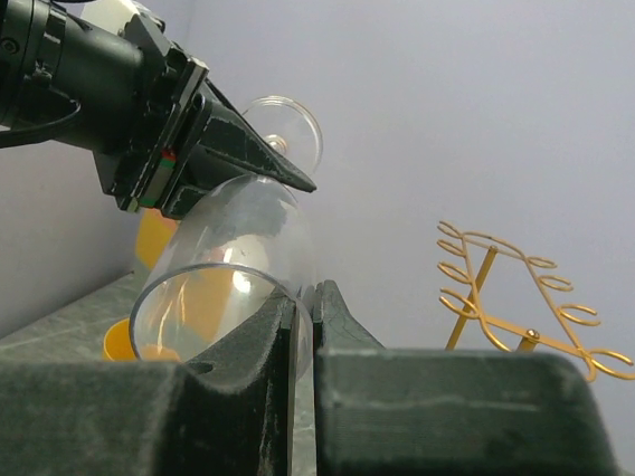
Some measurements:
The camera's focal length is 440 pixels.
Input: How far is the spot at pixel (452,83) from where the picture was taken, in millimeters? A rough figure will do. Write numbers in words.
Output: six hundred seventy-eight millimetres
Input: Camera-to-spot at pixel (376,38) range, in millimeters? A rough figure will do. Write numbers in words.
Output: six hundred ninety millimetres
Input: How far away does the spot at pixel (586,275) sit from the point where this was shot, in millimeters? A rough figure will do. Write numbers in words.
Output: seven hundred four millimetres
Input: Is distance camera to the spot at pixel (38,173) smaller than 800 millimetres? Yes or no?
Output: yes
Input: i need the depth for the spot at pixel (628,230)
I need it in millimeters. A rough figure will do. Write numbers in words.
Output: six hundred sixty-seven millimetres
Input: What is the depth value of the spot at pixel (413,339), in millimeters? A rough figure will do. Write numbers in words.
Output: eight hundred twenty-one millimetres
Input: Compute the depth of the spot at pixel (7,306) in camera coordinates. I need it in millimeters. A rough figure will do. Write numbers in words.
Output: six hundred twenty millimetres
